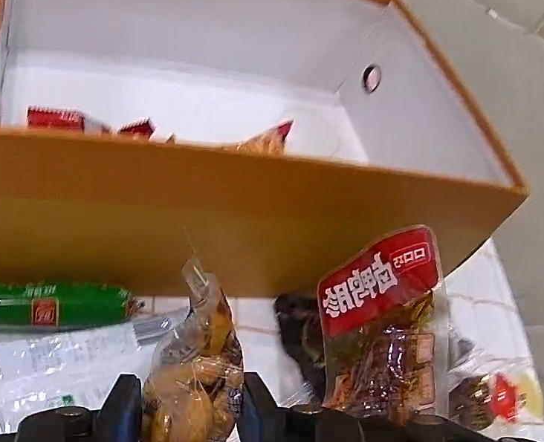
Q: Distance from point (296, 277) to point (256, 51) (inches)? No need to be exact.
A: 8 inches.
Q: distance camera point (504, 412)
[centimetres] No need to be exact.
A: 29 centimetres.
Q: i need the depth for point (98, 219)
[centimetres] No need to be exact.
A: 23 centimetres.
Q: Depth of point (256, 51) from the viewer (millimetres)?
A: 436 millimetres.
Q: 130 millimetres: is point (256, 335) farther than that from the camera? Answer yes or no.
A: Yes.
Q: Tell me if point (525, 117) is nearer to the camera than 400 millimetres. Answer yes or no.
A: No.
